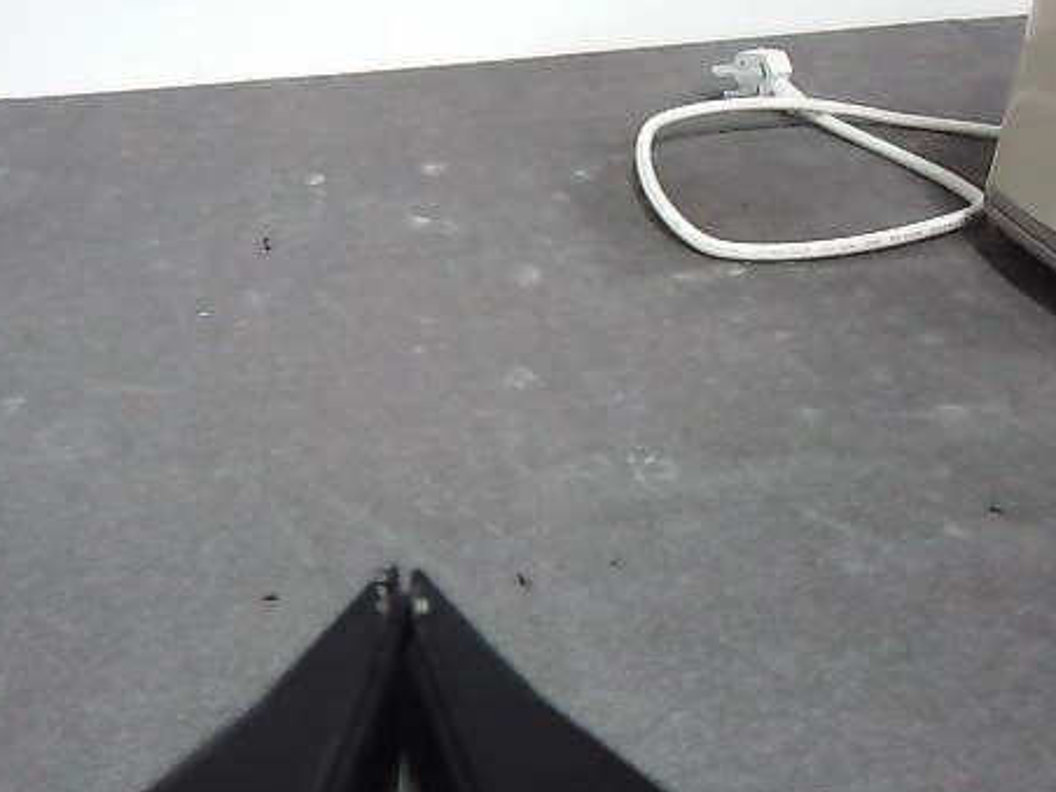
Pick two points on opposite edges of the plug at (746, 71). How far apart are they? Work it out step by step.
Real size ≈ 4.2 cm
Edges: (716, 74), (790, 69)
Apparent size = √((790 − 716)² + (74 − 69)²) = 74 px
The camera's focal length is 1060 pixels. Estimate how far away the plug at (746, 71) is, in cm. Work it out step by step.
Depth = focal length × real size ÷ apparent size = 1060 × 4.2 ÷ 74 = 60.2 cm
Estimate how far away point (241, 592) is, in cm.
31.1
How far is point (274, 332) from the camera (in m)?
0.439
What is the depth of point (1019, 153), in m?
0.432
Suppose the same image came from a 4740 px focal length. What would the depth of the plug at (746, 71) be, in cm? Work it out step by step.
Depth = focal length × real size ÷ apparent size = 4740 × 4.2 ÷ 74 = 269.0 cm
